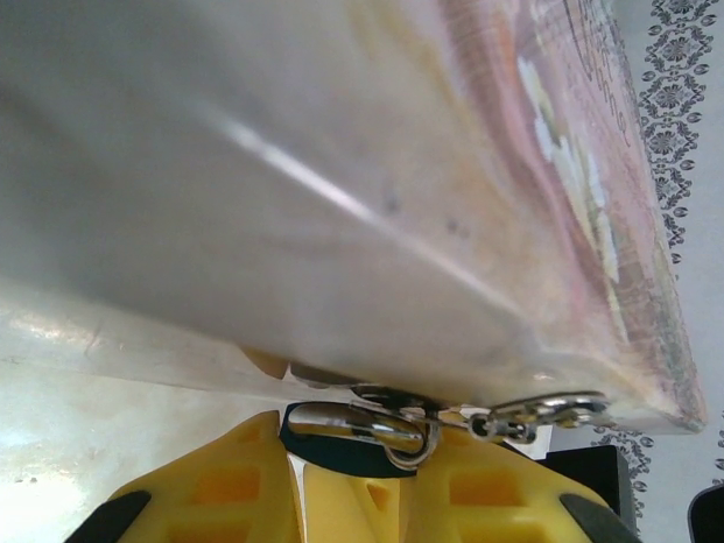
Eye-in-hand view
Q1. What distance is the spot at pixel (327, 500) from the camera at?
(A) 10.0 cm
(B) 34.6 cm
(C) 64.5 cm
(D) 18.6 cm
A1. (A)

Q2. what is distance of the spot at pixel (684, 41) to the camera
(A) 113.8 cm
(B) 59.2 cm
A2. (B)

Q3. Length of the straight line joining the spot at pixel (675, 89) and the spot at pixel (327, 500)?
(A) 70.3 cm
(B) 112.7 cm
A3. (A)

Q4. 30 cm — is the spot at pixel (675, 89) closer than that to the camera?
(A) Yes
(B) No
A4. (B)

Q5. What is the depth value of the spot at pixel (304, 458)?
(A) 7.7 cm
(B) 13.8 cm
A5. (A)

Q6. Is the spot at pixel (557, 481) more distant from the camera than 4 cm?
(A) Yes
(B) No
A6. (A)

